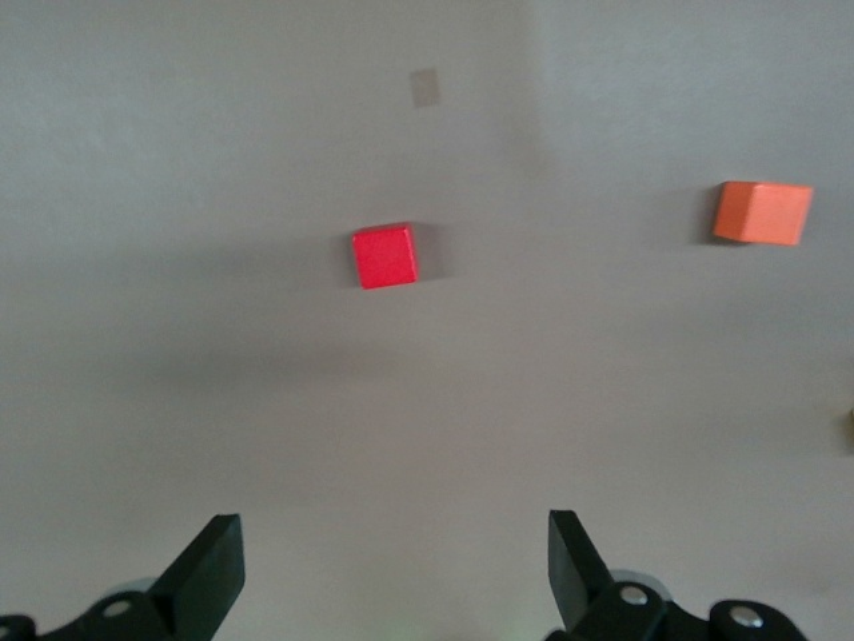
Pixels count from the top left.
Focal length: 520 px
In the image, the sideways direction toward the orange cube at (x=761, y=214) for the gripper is right.
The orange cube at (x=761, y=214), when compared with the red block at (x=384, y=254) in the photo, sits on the right.
